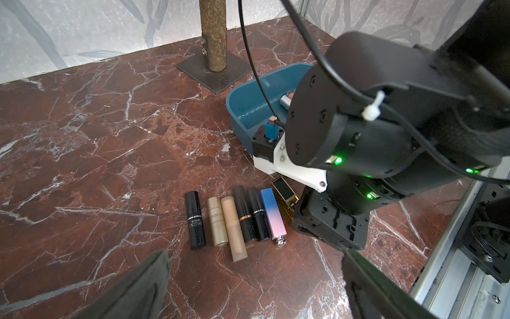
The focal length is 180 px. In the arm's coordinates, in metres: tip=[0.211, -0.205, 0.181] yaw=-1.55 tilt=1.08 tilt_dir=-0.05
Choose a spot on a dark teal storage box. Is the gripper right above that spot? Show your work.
Dark teal storage box: pixel (248, 109)
Going straight down, the gripper lands at: (237, 277)
Offset right in the image ≈ 0.008 m
Offset up in the image ≈ 0.290 m
Image right, in the arm's axes = (cos(yaw), sin(yaw)) = (cos(-1.55), sin(-1.55)) = (0.021, -1.000)
Image up, in the arm's axes = (-sin(yaw), cos(yaw)) = (1.000, 0.021)
Move = offset right · image right + offset up · image up = 0.008 · (0.021, -1.000) + 0.290 · (1.000, 0.021) = (0.290, -0.002) m
New position = tip + move = (0.211, -0.205) + (0.290, -0.002) = (0.501, -0.207) m
Length of the move = √(0.290² + (-0.002)²) = 0.290 m
Lined up (within 0.02 m)? 0.290 ≥ 0.02, so no
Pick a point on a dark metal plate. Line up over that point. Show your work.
Dark metal plate: pixel (216, 81)
Going straight down, the gripper lands at: (237, 277)
Offset right in the image ≈ -0.070 m
Offset up in the image ≈ 0.379 m
Image right, in the arm's axes = (cos(yaw), sin(yaw)) = (cos(-1.55), sin(-1.55)) = (0.021, -1.000)
Image up, in the arm's axes = (-sin(yaw), cos(yaw)) = (1.000, 0.021)
Move = offset right · image right + offset up · image up = -0.070 · (0.021, -1.000) + 0.379 · (1.000, 0.021) = (0.378, 0.078) m
New position = tip + move = (0.211, -0.205) + (0.378, 0.078) = (0.589, -0.127) m
Length of the move = √(0.378² + 0.078²) = 0.386 m
Lined up to begin with (within 0.02 m)? 0.386 ≥ 0.02, so no
